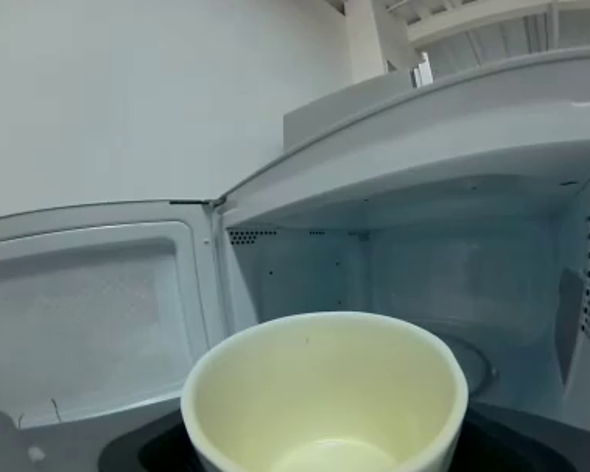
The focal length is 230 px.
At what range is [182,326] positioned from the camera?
214 millimetres

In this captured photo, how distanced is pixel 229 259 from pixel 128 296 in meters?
0.102

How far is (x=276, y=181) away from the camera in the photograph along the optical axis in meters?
0.163

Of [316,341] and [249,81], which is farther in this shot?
[249,81]

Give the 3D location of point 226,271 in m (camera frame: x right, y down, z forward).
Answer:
(-0.070, 0.034, 0.236)

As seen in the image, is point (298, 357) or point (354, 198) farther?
point (354, 198)

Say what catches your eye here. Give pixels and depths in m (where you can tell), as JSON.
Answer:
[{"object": "cup", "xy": [324, 404]}, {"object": "turntable", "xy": [477, 360], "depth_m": 0.190}, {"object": "microwave", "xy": [458, 271], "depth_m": 0.278}]

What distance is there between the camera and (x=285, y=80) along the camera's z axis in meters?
1.036

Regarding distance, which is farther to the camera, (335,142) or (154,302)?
(154,302)

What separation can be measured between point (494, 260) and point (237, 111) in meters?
0.933

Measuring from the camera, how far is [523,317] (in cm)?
19.6

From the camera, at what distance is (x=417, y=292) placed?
1.051 feet

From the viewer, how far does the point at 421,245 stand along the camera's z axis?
0.325 m

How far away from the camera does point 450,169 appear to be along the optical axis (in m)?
0.082

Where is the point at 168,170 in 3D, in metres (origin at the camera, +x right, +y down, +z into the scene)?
(-0.388, -0.211, 0.716)

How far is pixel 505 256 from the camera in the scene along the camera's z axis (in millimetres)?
230

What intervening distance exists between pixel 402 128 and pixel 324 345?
0.312 ft

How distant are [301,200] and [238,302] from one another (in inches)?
5.64
